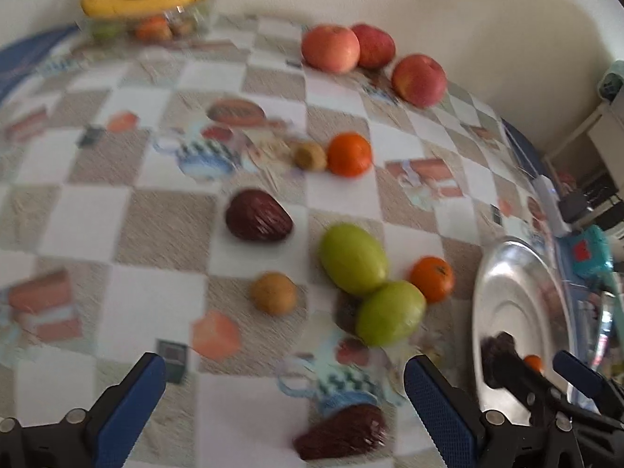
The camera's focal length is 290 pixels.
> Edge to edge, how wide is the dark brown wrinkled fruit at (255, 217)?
0.040 m.
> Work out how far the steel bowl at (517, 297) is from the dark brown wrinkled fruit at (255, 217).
0.295 m.
